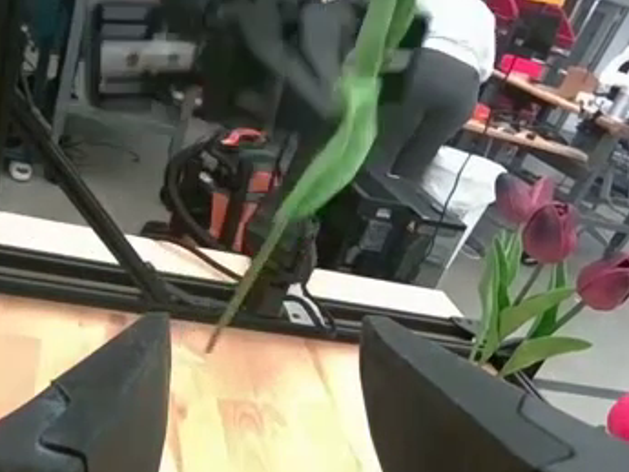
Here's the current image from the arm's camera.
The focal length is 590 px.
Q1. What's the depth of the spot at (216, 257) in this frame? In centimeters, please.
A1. It's about 85.9cm away.

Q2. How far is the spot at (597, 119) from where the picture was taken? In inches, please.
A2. 141.2in from the camera.

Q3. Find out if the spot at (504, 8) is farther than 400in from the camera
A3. No.

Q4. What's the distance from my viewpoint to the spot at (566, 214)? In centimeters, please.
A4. Its depth is about 45.1cm.

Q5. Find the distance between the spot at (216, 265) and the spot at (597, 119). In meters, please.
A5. It comes to 3.306m.

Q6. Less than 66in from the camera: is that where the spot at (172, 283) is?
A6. Yes.

